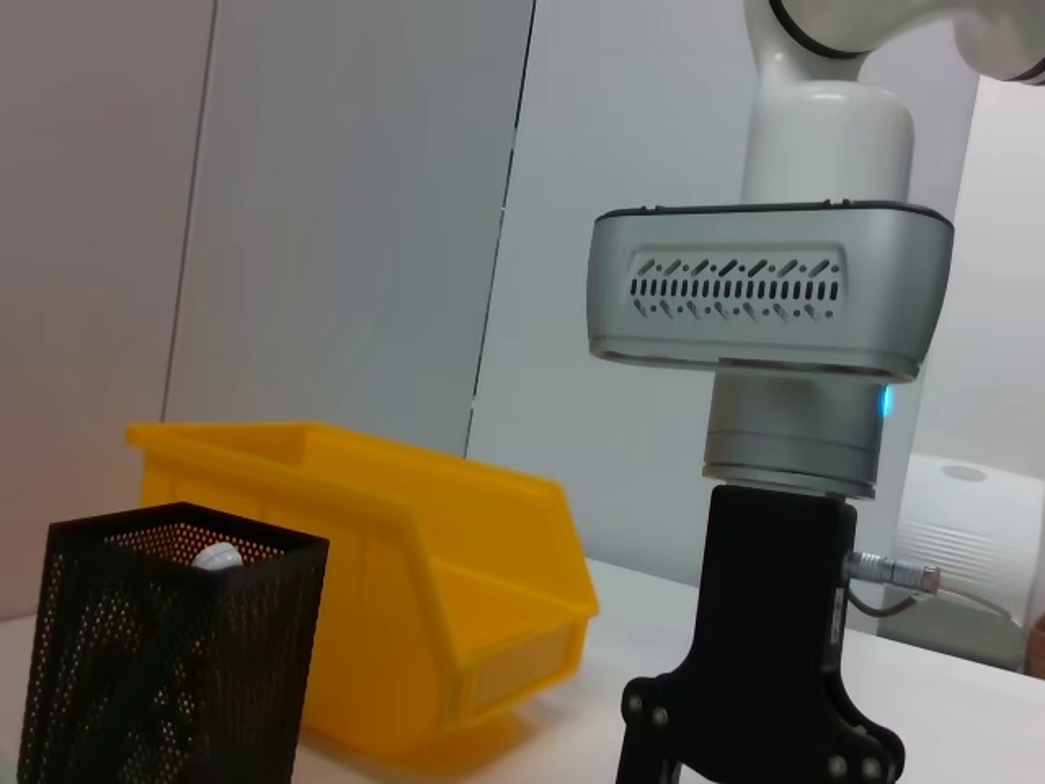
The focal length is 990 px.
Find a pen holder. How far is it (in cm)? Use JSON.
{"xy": [164, 654], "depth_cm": 33.1}
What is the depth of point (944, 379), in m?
2.831
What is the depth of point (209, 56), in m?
0.615
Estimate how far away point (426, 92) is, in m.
0.828
